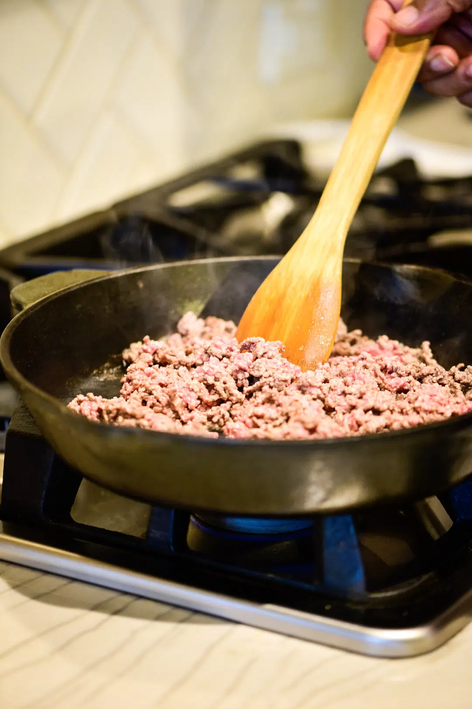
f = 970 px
Question: What depth does the camera see the stove burner @ (252, 524) at in mm?
Answer: 552 millimetres

Question: camera to the skillet handle @ (49, 286) distance pls
In mm, please.
Answer: 661 millimetres

Question: Estimate the distance between the camera and the wooden spoon head. In mm, please.
Answer: 637 millimetres

Question: Estimate the true distance between the surface at (302, 543) and the wooden spoon head @ (296, 310). In mm, please.
Answer: 162 millimetres

